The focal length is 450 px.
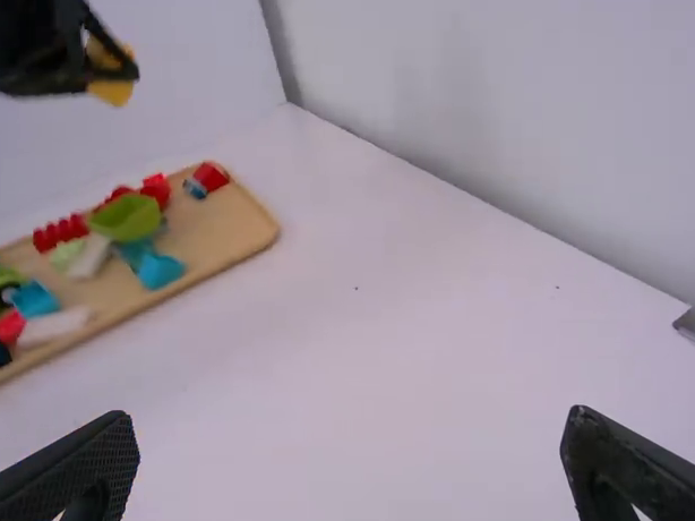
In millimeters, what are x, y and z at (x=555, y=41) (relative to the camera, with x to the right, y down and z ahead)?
(167, -176, 360)

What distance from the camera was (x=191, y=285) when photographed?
1.527ft

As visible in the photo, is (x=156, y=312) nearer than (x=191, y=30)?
Yes

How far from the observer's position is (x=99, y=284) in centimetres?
49.9

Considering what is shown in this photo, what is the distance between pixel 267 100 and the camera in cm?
82.4

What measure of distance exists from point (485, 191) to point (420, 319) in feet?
0.704

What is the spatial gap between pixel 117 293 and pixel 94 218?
111 millimetres

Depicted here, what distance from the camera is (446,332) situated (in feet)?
1.177

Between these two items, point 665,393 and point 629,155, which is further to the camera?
point 629,155

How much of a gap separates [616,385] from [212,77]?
724 mm

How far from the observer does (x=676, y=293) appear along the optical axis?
0.365 meters

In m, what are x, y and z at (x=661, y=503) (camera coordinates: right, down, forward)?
(0.047, 0.036, 0.065)

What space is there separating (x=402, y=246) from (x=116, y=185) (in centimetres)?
49.4

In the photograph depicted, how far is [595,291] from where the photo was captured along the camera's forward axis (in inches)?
14.35

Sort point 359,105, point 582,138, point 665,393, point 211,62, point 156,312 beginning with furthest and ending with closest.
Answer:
point 211,62 → point 359,105 → point 156,312 → point 582,138 → point 665,393

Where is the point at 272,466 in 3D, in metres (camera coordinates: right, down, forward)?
(-0.051, 0.140, 0.298)

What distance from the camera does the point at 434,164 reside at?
0.577 meters

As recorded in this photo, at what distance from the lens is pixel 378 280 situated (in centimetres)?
42.1

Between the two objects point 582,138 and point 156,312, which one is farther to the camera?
point 156,312

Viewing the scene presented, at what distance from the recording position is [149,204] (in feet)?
1.740

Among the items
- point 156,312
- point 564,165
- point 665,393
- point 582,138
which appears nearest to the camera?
point 665,393

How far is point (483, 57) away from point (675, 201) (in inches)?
8.36

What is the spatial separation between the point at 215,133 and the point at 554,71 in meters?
0.591
